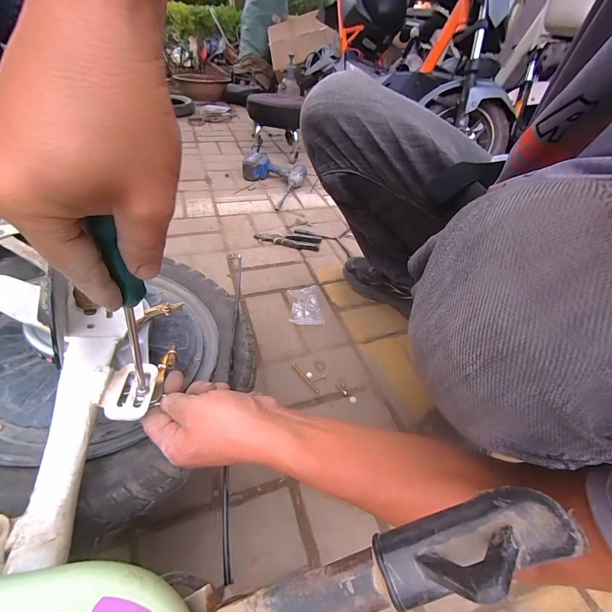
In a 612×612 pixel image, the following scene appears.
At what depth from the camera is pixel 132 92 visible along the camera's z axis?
0.113 metres

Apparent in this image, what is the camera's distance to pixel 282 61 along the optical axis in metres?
1.852

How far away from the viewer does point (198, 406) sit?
0.750 feet

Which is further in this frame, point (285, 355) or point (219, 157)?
point (219, 157)

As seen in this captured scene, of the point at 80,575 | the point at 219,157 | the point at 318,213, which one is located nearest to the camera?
the point at 80,575

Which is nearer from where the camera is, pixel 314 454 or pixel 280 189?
pixel 314 454

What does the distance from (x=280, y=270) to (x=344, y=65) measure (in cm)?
134.0

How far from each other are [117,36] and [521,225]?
171mm

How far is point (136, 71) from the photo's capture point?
11.2 centimetres

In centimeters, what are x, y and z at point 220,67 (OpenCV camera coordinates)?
(-62.7, -175.6, 215.4)

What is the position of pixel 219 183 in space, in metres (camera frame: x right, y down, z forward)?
(-0.337, -0.478, 1.135)

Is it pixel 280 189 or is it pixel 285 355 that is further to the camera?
pixel 280 189

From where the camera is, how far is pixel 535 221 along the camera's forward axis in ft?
0.395

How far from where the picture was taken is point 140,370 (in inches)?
10.94

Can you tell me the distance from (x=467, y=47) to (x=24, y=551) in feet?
5.380

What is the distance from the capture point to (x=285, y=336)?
61.3cm

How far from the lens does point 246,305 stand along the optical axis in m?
0.666

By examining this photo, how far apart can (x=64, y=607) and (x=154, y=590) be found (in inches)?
1.49

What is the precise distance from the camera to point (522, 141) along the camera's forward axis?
0.209m

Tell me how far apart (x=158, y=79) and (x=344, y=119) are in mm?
327

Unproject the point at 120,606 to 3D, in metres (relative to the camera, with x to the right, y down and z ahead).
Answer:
(-0.090, 0.146, 0.142)

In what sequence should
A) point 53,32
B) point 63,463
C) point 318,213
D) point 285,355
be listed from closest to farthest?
point 53,32
point 63,463
point 285,355
point 318,213

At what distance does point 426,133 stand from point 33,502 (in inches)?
20.58
